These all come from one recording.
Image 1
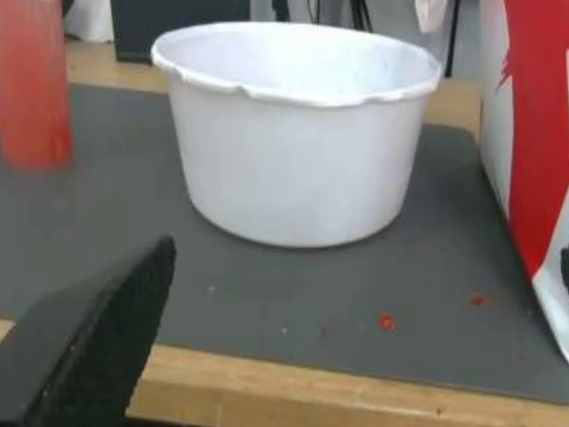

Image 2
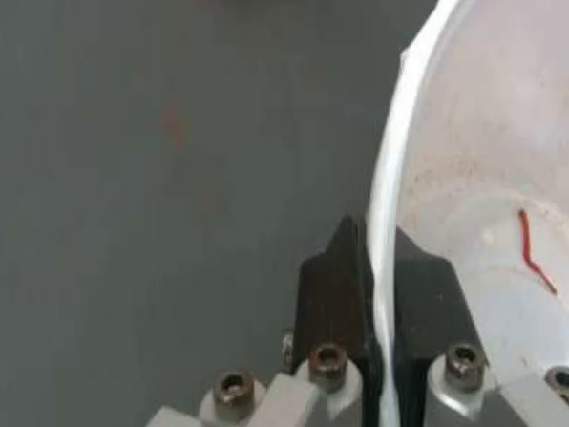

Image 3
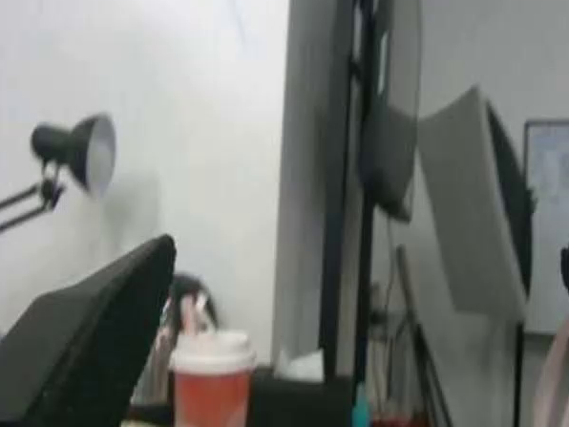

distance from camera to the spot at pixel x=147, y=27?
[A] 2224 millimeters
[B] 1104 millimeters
B
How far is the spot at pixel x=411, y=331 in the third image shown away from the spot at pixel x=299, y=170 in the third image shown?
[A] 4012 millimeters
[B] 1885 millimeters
B
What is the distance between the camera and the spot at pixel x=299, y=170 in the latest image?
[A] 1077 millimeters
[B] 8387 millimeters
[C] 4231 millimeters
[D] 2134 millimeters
A
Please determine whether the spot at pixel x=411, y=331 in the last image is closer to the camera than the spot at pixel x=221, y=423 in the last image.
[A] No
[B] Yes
A
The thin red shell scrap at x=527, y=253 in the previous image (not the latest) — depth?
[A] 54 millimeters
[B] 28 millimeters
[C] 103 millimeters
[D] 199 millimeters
D
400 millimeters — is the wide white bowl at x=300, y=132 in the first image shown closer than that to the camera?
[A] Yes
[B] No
A
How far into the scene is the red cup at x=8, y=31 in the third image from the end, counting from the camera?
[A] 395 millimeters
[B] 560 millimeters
A
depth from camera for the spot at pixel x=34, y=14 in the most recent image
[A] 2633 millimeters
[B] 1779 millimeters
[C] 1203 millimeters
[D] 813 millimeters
C
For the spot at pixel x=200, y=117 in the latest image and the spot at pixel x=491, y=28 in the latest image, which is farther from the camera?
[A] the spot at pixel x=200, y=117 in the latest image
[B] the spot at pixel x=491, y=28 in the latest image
B
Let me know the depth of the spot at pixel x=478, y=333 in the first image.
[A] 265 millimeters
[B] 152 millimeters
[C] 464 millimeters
A
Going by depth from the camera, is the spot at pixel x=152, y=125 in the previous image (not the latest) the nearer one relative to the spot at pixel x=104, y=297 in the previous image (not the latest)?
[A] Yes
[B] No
B
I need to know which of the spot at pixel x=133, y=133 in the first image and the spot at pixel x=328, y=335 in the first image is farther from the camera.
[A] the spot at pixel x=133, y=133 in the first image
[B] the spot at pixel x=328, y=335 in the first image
A
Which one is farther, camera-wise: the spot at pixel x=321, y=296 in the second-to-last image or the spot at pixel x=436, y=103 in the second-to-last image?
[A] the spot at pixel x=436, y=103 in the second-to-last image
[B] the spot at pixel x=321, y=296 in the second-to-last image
A
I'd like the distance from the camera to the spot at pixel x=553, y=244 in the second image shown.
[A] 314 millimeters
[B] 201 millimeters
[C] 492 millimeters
B
